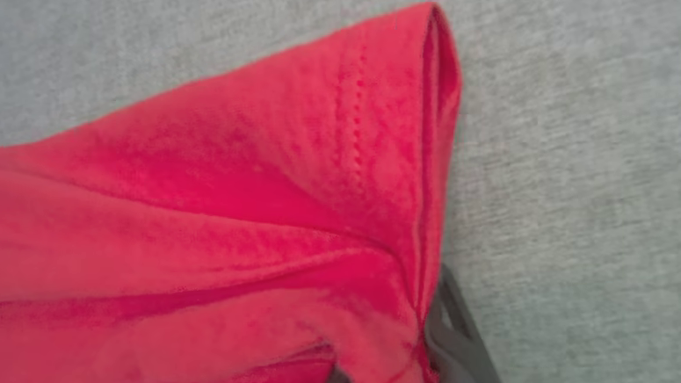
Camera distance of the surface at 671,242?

3.2 inches

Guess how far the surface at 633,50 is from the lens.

3.4 inches

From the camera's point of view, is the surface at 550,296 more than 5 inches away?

Nope

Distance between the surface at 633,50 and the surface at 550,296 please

2.2 inches

